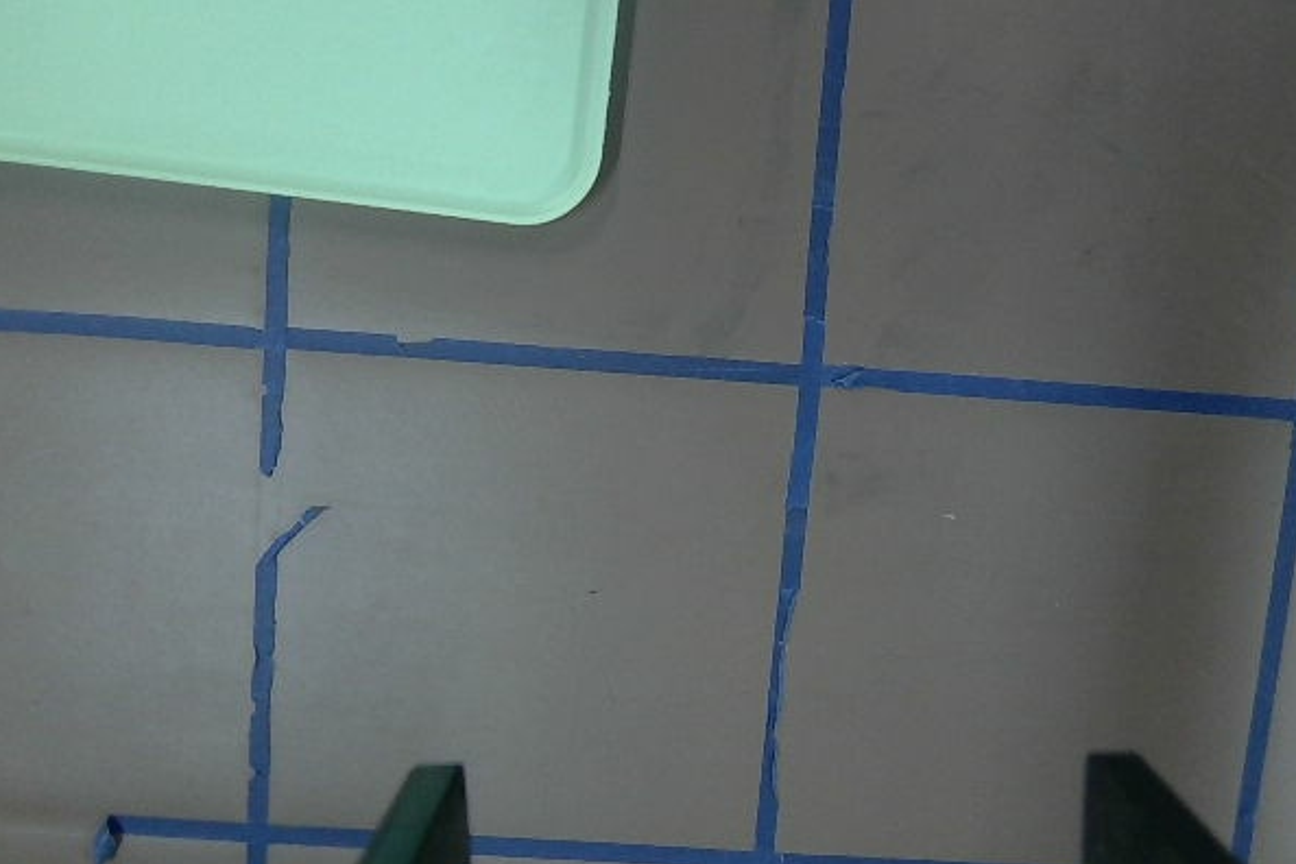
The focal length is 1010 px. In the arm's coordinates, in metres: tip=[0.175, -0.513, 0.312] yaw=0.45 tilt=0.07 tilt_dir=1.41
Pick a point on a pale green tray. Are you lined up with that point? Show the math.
Pale green tray: at (391, 49)
Spot straight below the gripper: (699, 512)
Gap right in the image ~ -0.130 m
Gap up in the image ~ 0.211 m
Image right, in the arm's axes = (cos(yaw), sin(yaw)) = (cos(0.45), sin(0.45)) = (0.900, 0.435)
Image up, in the arm's axes = (-sin(yaw), cos(yaw)) = (-0.435, 0.900)
Move = gap right * image right + gap up * image up = -0.130 * (0.900, 0.435) + 0.211 * (-0.435, 0.900) = (-0.209, 0.133) m
Target = tip + move = (0.175, -0.513) + (-0.209, 0.133) = (-0.034, -0.380) m
Length of the move = sqrt((-0.209)**2 + 0.133**2) = 0.248 m
Lined up (within 0.02 m)? 0.248 >= 0.02, so no
